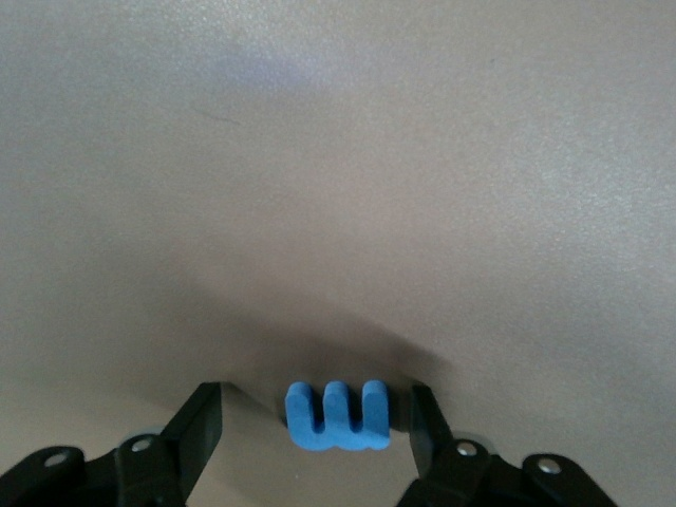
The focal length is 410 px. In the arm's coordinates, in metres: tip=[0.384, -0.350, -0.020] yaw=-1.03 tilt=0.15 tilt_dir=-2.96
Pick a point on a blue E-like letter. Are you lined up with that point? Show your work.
Blue E-like letter: pixel (338, 417)
Spot straight below the gripper: (315, 412)
Offset right in the picture ≈ 0.011 m
Offset up in the picture ≈ 0.010 m
Picture right, in the arm's axes = (cos(yaw), sin(yaw)) = (cos(-1.03), sin(-1.03)) = (0.515, -0.857)
Picture up, in the arm's axes = (-sin(yaw), cos(yaw)) = (0.857, 0.515)
Move = offset right * picture right + offset up * picture up = 0.011 * (0.515, -0.857) + 0.010 * (0.857, 0.515) = (0.014, -0.004) m
New position = tip + move = (0.384, -0.350) + (0.014, -0.004) = (0.398, -0.354) m
Distance to move = sqrt(0.014^2 + (-0.004)^2) = 0.015 m
Lined up (within 0.02 m)? 0.015 < 0.02, so yes
